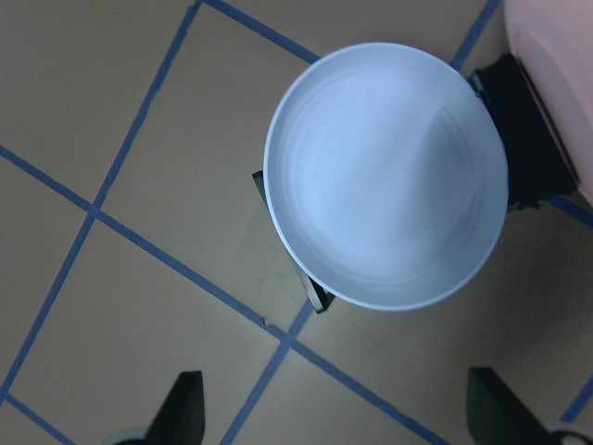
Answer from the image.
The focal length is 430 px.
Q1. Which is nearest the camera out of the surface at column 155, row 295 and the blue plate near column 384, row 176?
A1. the blue plate near column 384, row 176

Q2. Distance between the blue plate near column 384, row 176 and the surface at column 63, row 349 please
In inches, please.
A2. 15.2in

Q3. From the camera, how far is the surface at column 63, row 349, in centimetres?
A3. 46.7cm

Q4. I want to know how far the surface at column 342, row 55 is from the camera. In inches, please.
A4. 12.8in

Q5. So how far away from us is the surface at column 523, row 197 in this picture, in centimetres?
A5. 33.9cm

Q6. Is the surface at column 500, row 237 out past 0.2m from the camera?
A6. yep

